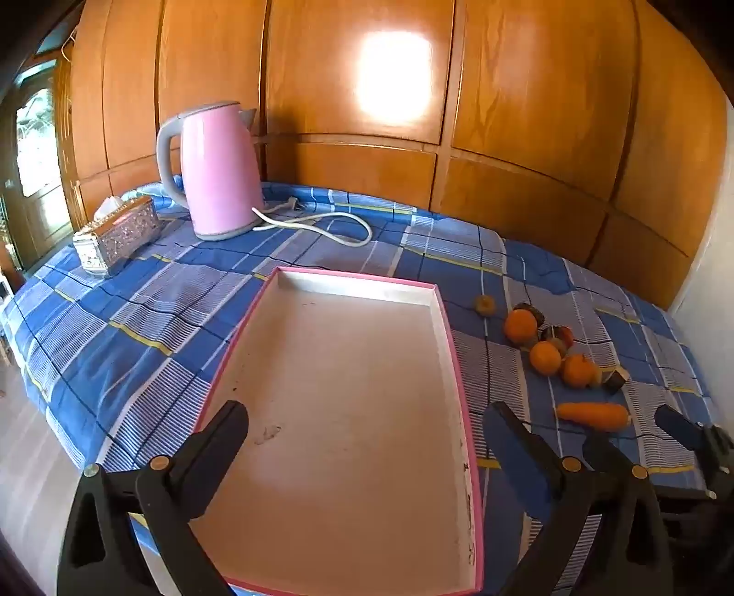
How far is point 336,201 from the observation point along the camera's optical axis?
0.539m

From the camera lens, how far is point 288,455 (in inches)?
7.05

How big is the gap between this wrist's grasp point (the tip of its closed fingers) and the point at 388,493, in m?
0.091

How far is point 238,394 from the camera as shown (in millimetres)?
210

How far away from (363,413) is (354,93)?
53.1cm

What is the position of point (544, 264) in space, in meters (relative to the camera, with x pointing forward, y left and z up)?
(0.427, -0.325, 0.099)

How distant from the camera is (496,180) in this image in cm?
44.8

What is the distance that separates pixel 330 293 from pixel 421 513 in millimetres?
244

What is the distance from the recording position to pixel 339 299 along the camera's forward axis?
1.037 feet

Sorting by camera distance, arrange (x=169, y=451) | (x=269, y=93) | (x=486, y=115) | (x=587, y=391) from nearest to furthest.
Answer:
1. (x=169, y=451)
2. (x=587, y=391)
3. (x=486, y=115)
4. (x=269, y=93)

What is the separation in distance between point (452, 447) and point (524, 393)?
10.6cm

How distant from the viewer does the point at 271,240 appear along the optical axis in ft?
1.385

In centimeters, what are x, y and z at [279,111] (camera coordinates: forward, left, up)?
(44.7, 17.7, 43.1)

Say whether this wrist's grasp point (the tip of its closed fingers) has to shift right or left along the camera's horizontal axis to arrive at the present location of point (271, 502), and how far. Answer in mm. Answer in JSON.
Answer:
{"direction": "left", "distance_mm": 61}

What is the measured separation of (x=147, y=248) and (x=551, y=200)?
2.600ft

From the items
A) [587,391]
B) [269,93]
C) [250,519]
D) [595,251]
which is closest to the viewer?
[250,519]

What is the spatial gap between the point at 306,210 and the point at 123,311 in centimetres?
39.7

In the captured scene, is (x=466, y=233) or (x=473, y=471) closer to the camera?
(x=473, y=471)

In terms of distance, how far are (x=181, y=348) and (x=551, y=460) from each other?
0.987ft

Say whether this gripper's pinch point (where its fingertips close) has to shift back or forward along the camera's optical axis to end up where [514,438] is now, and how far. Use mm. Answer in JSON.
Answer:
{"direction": "back", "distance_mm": 53}

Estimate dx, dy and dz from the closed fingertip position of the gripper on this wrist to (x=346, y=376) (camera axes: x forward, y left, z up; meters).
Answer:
(0.108, 0.015, -0.014)

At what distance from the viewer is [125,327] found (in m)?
0.257

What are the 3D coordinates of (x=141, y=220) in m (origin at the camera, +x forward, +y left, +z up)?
(0.388, 0.425, 0.189)

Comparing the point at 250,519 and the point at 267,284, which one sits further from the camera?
the point at 267,284

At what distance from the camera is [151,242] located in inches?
16.86

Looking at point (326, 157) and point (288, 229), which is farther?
point (326, 157)

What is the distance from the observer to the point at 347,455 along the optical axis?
0.184 m
